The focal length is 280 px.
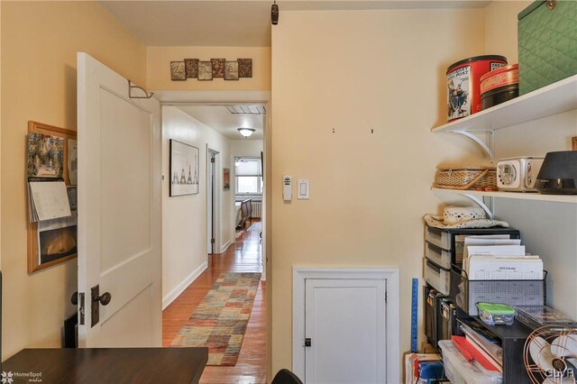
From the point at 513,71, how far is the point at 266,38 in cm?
137

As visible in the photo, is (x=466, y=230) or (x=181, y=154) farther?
(x=181, y=154)

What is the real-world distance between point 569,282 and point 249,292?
3.08 metres

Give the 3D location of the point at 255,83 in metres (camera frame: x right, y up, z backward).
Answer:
(-0.23, 0.76, -1.96)

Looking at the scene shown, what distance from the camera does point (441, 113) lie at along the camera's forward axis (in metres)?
1.62

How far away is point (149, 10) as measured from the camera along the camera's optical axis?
5.19 feet

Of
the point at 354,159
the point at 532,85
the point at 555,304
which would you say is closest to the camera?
the point at 532,85

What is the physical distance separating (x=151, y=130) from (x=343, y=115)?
122 cm

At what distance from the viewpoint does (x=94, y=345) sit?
49.4 inches

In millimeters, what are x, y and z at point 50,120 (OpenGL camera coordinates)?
(-1035, 311, -1221)

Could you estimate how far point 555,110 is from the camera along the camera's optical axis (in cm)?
111

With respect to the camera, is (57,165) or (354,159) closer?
(57,165)

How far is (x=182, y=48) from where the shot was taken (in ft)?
6.39

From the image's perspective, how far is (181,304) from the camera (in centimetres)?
320

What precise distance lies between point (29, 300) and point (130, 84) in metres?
1.15

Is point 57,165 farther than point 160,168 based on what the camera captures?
No

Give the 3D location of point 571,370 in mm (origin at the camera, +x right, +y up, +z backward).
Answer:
(918, -578, -913)

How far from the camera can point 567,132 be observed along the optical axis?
1109 millimetres

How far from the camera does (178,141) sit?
11.3 feet

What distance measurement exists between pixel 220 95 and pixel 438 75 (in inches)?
53.9

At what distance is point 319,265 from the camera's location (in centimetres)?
164

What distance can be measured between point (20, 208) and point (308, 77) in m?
1.47

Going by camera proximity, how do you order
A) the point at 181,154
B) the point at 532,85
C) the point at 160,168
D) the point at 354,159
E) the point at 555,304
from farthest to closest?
1. the point at 181,154
2. the point at 160,168
3. the point at 354,159
4. the point at 555,304
5. the point at 532,85
